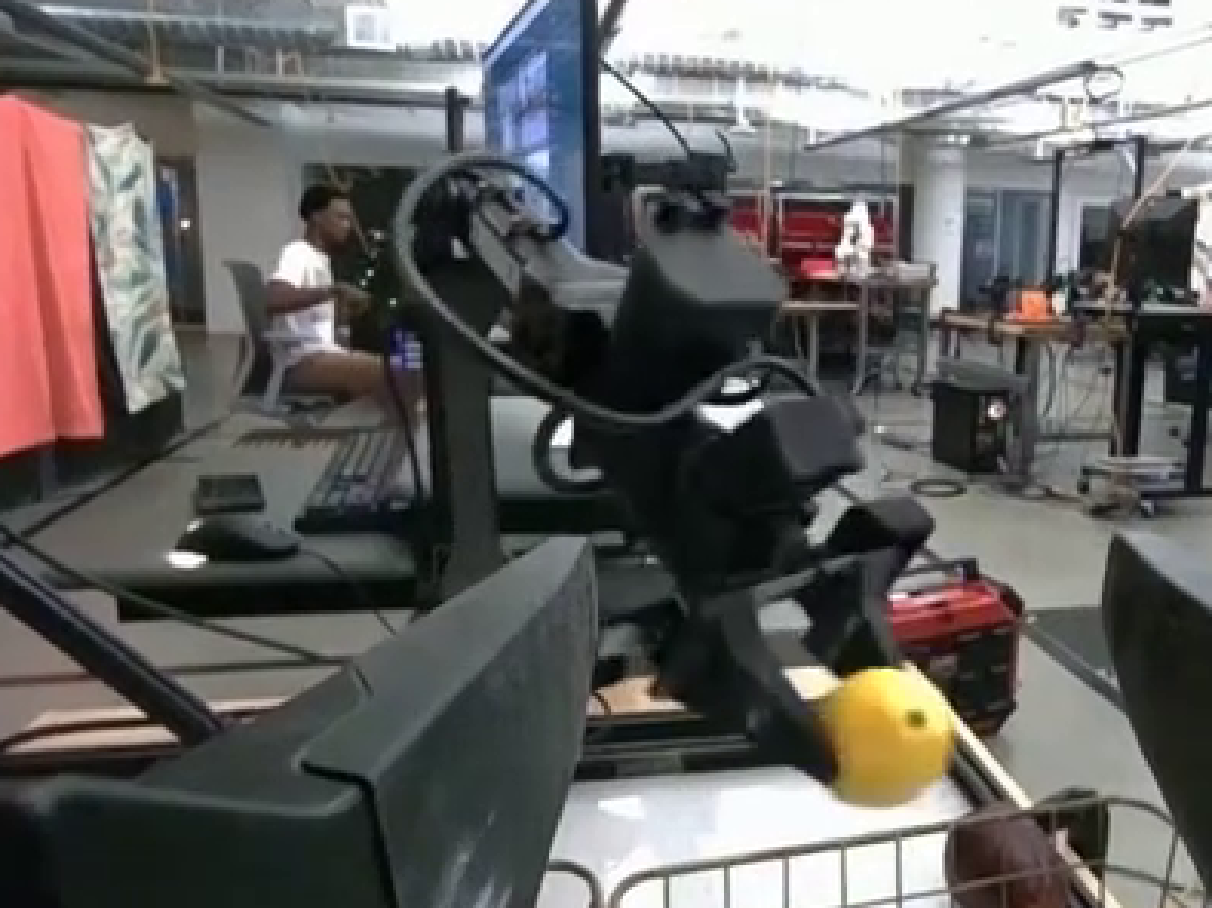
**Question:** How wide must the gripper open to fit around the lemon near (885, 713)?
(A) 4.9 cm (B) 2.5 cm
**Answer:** (A)

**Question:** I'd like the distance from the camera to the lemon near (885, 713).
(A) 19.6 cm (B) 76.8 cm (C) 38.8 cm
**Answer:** (C)

